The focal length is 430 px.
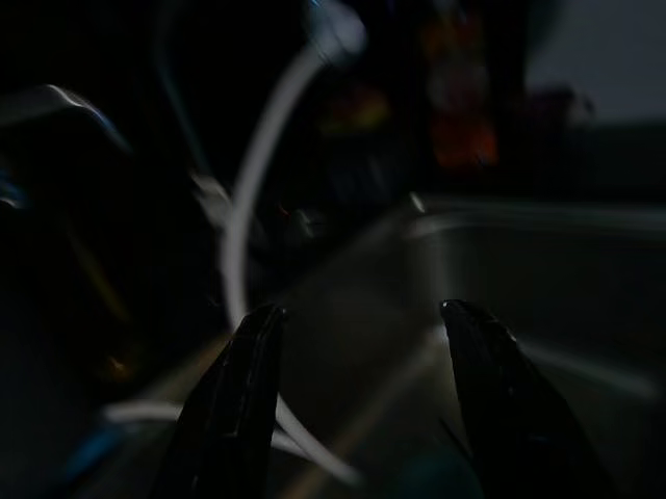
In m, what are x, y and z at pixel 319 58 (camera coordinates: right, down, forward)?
(-0.013, -0.157, 0.354)

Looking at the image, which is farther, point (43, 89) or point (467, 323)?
point (43, 89)

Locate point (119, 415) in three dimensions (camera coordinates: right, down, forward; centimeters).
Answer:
(-17.5, 13.6, 33.9)

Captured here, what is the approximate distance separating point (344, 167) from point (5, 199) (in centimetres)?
35.7

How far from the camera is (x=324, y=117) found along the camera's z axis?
21.00 inches

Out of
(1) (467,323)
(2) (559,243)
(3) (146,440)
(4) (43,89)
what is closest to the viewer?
(1) (467,323)

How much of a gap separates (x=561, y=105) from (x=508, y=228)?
0.194 meters

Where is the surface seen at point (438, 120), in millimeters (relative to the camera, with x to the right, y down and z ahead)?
(133, -164, 548)

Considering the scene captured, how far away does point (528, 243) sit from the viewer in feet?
1.532

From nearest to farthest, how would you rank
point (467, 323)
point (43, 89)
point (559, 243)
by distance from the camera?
point (467, 323) < point (43, 89) < point (559, 243)

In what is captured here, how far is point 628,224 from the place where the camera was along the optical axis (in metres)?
0.404

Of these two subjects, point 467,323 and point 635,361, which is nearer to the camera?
point 467,323

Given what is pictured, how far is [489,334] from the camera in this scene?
8.8 cm

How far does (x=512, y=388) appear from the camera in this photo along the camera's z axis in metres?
0.073

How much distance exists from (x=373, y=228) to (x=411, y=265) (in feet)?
0.220

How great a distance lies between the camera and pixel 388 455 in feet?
1.489

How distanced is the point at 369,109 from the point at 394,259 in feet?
0.615

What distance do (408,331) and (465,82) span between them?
318mm

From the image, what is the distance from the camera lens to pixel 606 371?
451 mm

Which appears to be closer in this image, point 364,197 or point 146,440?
point 146,440

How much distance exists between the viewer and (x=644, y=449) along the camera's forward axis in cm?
38.0

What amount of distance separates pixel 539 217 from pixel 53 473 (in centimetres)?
49.2

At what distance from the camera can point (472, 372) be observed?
0.086 meters
